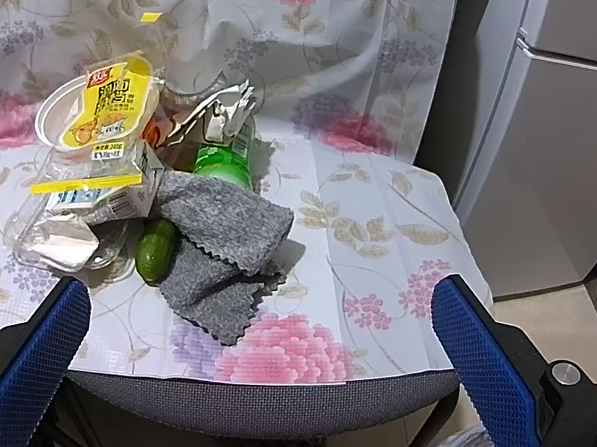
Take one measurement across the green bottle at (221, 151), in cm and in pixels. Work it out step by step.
Actual span ≈ 5.4 cm
Opposite edges: (197, 151), (249, 153)
Span in pixels = √((249 − 197)² + (153 − 151)²) = 52 px
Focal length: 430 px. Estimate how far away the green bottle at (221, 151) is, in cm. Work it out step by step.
Depth = focal length × actual span / span in pixels = 430 × 5.4 / 52 = 44.7 cm
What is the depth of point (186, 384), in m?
0.300
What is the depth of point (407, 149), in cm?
57.3
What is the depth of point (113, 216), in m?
0.358
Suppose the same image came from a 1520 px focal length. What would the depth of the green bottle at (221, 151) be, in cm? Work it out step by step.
Depth = focal length × actual span / span in pixels = 1520 × 5.4 / 52 = 157.8 cm
